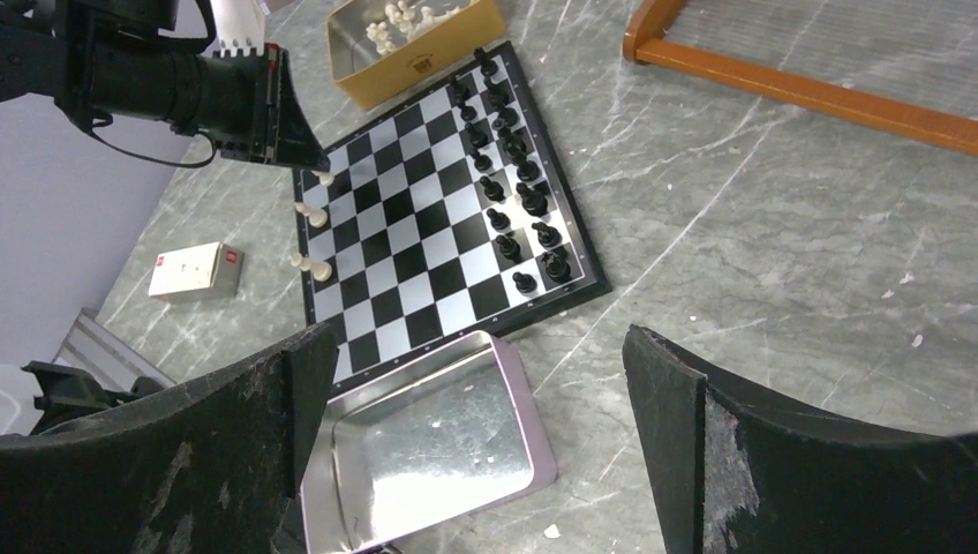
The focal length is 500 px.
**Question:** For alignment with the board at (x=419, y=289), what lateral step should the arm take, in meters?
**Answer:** Left by 0.065 meters.

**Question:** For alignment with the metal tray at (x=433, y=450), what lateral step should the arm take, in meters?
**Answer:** Left by 0.047 meters.

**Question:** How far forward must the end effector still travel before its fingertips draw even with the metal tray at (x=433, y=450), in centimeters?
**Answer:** 7.0 centimeters.

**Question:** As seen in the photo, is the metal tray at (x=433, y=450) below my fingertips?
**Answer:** Yes.

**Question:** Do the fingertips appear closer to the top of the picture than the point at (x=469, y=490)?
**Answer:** Yes.

